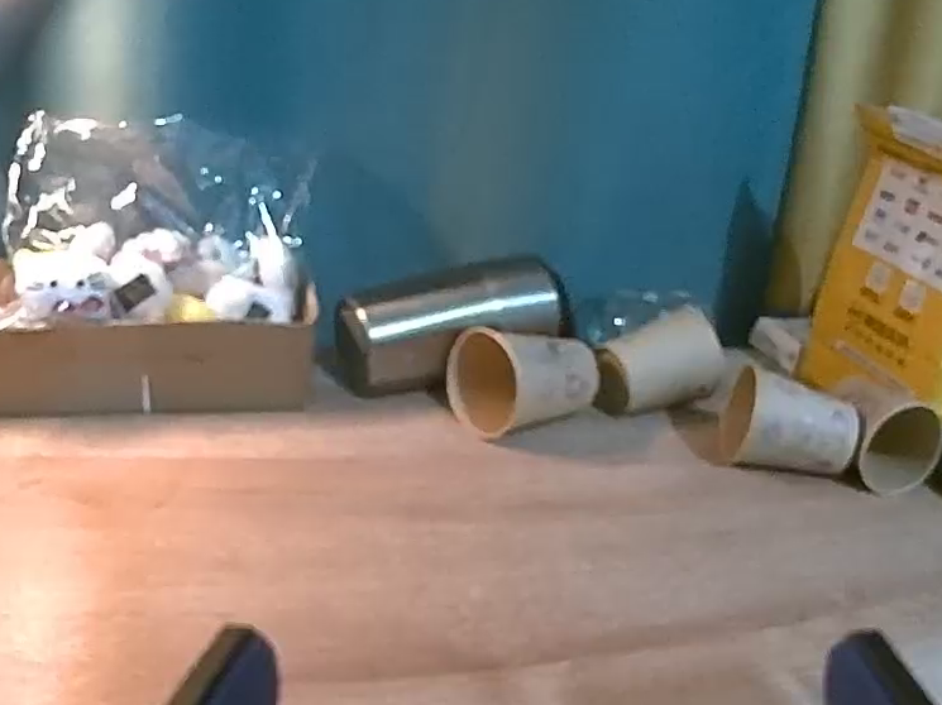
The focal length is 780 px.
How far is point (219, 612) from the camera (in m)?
0.326
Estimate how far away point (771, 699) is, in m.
0.339
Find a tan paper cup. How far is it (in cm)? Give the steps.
Position in the image: (502, 379)
Opposite edges: (446, 378), (594, 397)
Size in the image = √((594 - 446)² + (397 - 378)²) = 149 px
True size ≈ 10.1 cm
Depth = focal length × true size / size in the image = 780 × 10.1 / 149 = 52.9 cm
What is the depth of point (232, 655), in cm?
10.0
